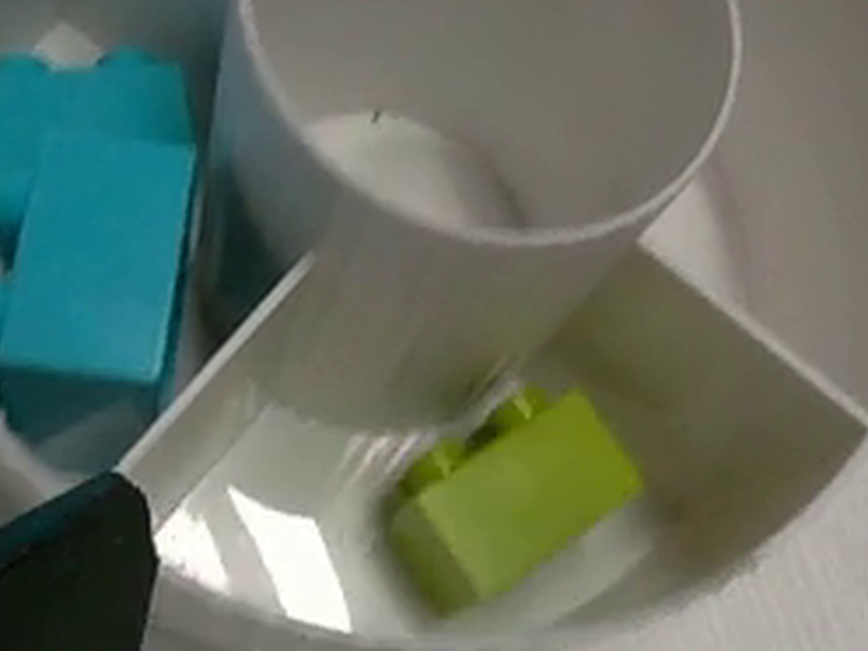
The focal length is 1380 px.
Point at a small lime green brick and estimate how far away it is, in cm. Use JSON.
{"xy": [509, 495], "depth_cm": 20.6}
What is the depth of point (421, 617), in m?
0.24
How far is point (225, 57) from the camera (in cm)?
16.1
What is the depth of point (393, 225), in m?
0.15
